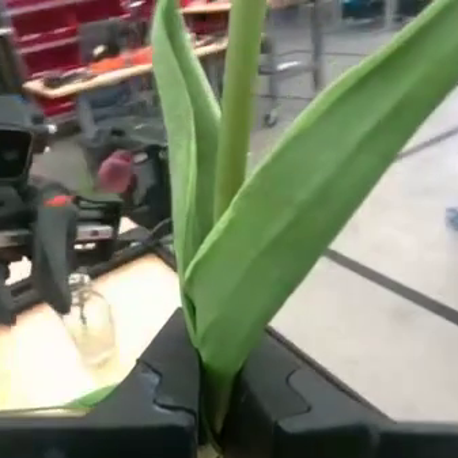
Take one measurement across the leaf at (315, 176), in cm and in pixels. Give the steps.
Real size ≈ 1.6 cm
Edge pixels: (276, 148), (358, 207)
Size in pixels = sqrt((358 - 276)^2 + (207 - 148)^2) = 101 px
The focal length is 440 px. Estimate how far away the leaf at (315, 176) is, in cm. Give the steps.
Distance = focal length * real size / size in pixels = 440 * 1.6 / 101 = 7.0 cm
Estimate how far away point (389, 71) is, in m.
0.07
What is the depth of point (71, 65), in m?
4.09
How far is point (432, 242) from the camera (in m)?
2.12
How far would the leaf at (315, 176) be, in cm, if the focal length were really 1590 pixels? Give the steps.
Distance = focal length * real size / size in pixels = 1590 * 1.6 / 101 = 25.2 cm
